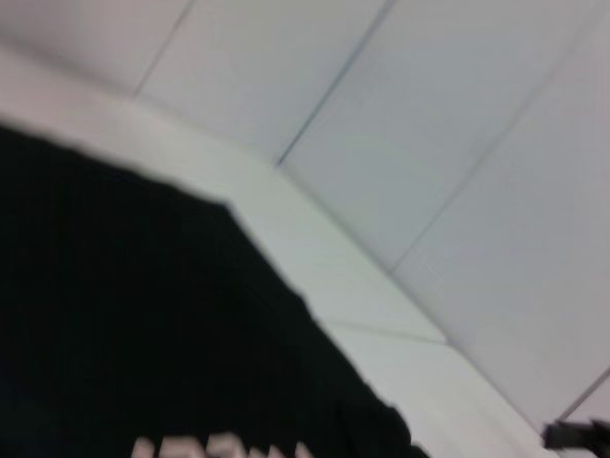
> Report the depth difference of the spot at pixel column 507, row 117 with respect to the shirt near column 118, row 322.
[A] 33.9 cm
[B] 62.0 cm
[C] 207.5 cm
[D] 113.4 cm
[B] 62.0 cm
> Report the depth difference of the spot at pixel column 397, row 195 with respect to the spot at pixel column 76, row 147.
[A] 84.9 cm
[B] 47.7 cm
[B] 47.7 cm
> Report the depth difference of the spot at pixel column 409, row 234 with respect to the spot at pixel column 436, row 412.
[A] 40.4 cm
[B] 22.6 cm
[A] 40.4 cm
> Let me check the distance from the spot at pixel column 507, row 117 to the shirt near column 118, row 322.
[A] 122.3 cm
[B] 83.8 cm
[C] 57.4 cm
[B] 83.8 cm
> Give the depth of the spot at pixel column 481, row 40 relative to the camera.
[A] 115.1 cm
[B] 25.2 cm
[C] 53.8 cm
[A] 115.1 cm
